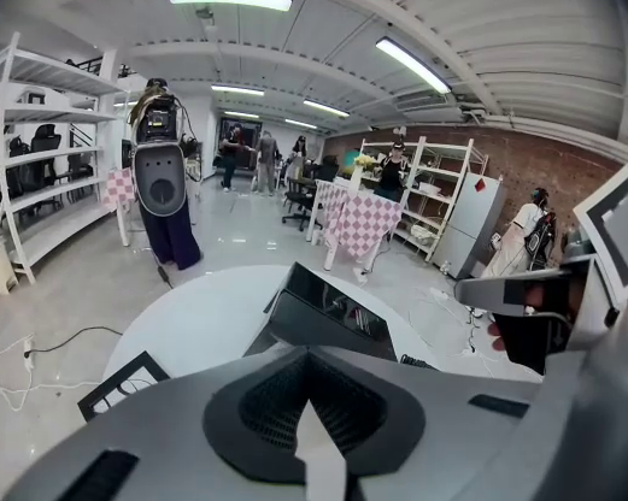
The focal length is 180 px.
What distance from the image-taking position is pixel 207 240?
180.9cm

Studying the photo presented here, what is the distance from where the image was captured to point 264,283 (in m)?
0.367

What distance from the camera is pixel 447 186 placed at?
284.1 cm

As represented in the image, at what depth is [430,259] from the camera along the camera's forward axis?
2.651 m

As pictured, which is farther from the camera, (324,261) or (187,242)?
(324,261)

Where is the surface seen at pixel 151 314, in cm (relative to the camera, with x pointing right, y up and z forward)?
(-25.8, -10.0, 21.7)

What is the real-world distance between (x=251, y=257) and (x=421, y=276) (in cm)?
205.9

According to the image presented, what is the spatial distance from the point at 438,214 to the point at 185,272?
383.2 centimetres

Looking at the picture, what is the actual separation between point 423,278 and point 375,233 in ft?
3.372

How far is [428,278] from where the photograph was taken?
213.5 cm

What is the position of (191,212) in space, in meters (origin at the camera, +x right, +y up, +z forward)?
(-1.556, 0.502, 2.025)

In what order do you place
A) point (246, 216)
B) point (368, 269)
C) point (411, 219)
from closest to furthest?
point (368, 269)
point (246, 216)
point (411, 219)

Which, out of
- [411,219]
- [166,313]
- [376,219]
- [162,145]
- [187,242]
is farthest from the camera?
[411,219]

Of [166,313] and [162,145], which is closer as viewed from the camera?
[166,313]

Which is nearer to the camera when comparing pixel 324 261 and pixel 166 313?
pixel 166 313

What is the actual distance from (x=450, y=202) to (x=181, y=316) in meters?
3.182

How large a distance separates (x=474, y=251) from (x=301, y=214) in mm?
2638

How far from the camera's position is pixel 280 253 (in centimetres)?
190.4

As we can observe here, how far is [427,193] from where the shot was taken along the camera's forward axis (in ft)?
8.876

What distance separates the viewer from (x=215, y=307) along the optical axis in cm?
27.9

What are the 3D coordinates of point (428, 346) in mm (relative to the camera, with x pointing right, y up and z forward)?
(842, -686, 1112)

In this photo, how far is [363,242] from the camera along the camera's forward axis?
171.0 cm

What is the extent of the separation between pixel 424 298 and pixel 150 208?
2464 millimetres
